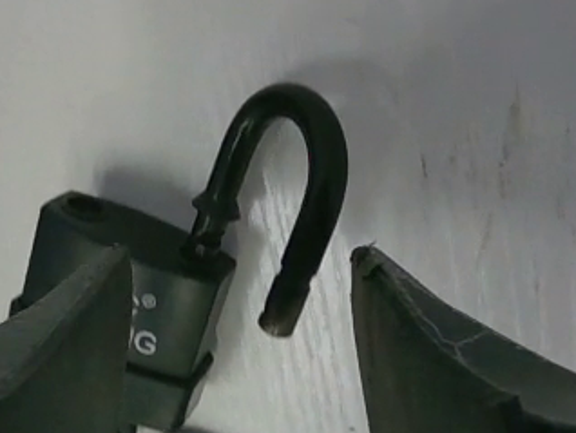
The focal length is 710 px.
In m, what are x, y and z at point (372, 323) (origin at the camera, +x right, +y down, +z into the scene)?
(0.014, 0.018, 0.123)

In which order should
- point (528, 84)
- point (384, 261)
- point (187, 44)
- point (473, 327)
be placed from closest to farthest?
point (473, 327) → point (384, 261) → point (528, 84) → point (187, 44)

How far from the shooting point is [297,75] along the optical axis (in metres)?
0.171

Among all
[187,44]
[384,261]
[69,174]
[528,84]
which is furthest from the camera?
[69,174]

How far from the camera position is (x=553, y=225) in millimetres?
162

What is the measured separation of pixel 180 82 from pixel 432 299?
98mm

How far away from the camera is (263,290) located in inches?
7.61

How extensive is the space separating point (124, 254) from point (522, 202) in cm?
8.9

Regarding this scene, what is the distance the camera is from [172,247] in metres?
0.182

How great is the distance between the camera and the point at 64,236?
18.0 centimetres

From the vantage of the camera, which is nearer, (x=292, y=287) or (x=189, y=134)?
(x=292, y=287)

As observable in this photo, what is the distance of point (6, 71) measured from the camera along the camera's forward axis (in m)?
0.200

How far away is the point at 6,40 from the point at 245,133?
83 mm

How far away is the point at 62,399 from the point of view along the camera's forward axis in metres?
0.090

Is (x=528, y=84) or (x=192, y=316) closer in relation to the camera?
(x=528, y=84)

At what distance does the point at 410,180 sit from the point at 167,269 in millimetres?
63

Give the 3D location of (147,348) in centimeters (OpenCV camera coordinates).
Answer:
(-3.6, 3.4, 18.2)

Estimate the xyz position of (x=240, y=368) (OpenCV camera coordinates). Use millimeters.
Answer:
(-14, 43, 204)

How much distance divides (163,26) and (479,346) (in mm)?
122

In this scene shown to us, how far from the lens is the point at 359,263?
137 millimetres

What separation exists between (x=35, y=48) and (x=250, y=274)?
8.8 centimetres

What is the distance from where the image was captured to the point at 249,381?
0.205 m

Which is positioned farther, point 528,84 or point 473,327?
point 528,84
